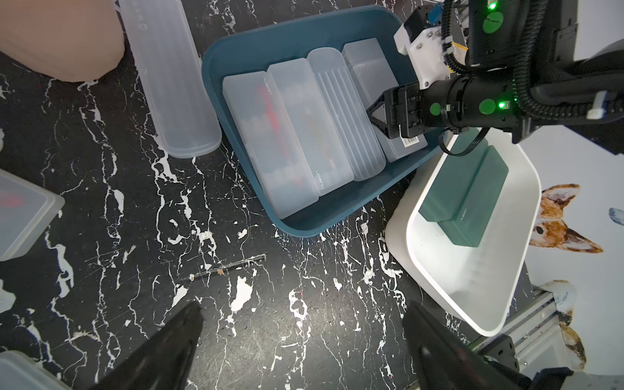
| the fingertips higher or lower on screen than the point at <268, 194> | lower |
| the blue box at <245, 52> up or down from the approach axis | up |
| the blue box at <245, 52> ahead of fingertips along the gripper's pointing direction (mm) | 266 |
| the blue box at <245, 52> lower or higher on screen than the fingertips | higher |
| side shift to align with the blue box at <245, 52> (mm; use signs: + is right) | -76 |
